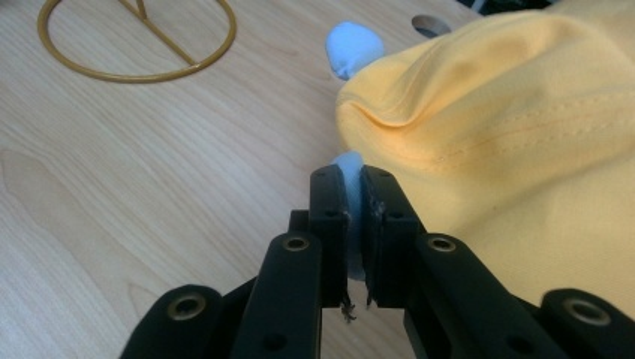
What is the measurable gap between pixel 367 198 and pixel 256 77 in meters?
0.225

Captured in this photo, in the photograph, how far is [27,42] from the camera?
0.260 metres

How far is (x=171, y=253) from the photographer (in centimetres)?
19.3

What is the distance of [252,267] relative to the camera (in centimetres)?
19.8

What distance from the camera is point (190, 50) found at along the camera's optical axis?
287 mm

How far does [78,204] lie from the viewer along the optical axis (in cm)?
19.9

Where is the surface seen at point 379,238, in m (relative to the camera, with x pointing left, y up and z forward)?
(-0.015, -0.014, 0.079)

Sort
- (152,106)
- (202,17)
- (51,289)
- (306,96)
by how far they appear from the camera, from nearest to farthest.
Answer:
(51,289), (152,106), (306,96), (202,17)

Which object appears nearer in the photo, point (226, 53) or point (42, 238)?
point (42, 238)

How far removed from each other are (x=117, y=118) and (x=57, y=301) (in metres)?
0.128

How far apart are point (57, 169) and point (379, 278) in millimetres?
225

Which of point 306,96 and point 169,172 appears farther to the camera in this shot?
point 306,96

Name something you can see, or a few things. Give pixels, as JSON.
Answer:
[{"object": "yellow fabric cap", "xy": [508, 135]}, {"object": "gold wire stand", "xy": [163, 36]}]

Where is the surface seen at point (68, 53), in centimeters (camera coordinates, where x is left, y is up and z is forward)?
(20.2, 10.2, 26.2)

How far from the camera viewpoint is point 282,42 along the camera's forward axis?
316 mm

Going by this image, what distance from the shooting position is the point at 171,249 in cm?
19.5

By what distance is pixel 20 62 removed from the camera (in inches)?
9.80

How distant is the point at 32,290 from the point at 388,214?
0.649ft
